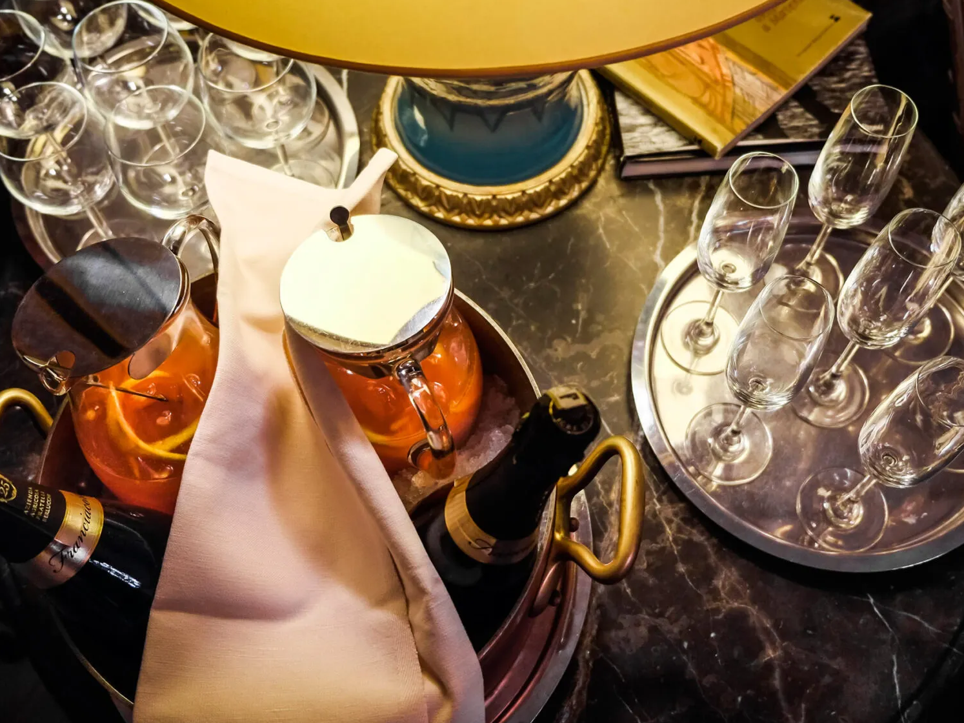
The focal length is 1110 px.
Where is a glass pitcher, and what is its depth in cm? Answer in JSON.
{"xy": [126, 356], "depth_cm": 66.9}
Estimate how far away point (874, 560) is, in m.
0.83
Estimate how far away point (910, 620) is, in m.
0.83
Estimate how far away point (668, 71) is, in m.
1.02
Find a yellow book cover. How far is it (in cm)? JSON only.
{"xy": [741, 68], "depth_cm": 101.6}
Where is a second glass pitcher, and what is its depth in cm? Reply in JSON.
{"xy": [388, 334], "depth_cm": 63.6}
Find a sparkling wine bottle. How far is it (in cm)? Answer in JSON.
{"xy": [35, 536], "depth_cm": 64.3}
